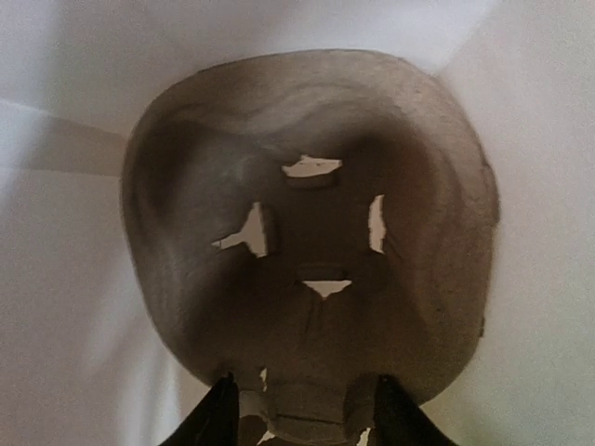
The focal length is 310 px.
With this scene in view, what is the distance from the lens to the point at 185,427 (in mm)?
62

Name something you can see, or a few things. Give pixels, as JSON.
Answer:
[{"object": "brown pulp carrier", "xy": [306, 167]}]

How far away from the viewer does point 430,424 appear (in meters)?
0.062

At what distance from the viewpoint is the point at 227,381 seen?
0.088 m

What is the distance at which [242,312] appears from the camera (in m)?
0.117

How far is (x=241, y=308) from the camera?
0.386 feet

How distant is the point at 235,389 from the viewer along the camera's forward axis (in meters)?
0.091

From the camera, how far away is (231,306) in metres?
0.118
